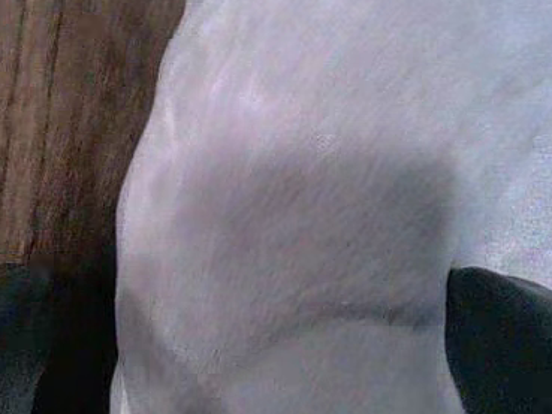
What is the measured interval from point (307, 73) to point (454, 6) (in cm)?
3.0

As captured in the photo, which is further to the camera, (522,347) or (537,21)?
(537,21)

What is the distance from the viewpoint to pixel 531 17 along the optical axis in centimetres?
11.9

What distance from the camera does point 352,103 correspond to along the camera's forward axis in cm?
10.4

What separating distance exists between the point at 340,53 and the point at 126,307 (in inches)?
2.17

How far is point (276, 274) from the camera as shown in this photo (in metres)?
0.100

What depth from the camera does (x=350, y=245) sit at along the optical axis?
0.332 feet

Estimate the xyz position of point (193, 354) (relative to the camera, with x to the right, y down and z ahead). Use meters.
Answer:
(-0.013, 0.024, 0.098)

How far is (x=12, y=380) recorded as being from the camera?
0.255ft

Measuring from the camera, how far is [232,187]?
9.9cm

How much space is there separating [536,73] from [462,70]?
1.7cm

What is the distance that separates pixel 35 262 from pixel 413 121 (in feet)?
0.245

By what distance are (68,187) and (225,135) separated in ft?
0.138

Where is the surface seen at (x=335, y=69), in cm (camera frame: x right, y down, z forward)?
(1.0, -2.3, 10.5)

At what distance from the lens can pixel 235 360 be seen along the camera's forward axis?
3.87 inches

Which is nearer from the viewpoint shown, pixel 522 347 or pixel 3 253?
pixel 522 347

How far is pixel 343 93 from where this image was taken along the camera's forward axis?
0.341ft

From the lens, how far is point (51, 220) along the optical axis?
0.391ft

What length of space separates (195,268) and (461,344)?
4.2 cm

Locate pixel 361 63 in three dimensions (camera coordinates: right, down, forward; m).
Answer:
(0.014, -0.024, 0.106)
